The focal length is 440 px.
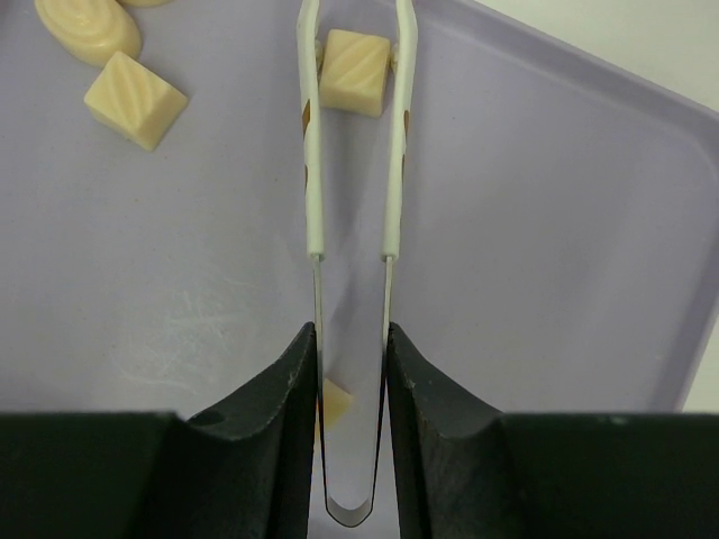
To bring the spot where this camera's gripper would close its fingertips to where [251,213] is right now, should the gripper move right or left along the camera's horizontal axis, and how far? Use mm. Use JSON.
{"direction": "left", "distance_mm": 40}

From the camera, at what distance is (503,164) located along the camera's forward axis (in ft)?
0.588

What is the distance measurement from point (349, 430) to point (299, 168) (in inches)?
4.15

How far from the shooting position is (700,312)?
17.9cm

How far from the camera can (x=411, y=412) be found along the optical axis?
7.9cm

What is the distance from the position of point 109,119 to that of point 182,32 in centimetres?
4.7

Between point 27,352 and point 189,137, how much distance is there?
0.104 meters

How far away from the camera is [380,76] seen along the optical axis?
16.2cm

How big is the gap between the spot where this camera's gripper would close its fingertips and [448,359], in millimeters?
49

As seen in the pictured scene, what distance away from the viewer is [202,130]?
6.79 inches

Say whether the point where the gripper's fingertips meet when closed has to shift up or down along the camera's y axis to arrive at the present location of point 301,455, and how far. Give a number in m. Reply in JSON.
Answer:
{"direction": "down", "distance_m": 0.017}

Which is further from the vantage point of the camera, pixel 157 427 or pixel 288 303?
pixel 288 303

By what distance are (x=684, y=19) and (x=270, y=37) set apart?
0.178m

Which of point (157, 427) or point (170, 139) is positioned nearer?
point (157, 427)

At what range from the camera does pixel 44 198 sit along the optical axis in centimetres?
16.9

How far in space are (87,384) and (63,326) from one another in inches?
0.96

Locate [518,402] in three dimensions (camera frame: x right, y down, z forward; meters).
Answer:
(0.065, 0.053, 0.177)

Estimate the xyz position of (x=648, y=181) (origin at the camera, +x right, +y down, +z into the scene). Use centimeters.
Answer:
(12.2, -3.8, 18.3)

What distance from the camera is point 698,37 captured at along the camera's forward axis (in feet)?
0.619

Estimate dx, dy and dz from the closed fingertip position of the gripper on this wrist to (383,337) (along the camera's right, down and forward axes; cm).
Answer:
(1.2, 0.5, 2.3)

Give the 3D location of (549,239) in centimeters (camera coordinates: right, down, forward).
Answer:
(7.9, -1.3, 17.9)

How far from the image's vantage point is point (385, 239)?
0.168 m

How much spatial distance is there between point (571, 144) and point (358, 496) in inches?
6.58

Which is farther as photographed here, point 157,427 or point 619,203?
point 619,203

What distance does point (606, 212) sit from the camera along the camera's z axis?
0.594ft
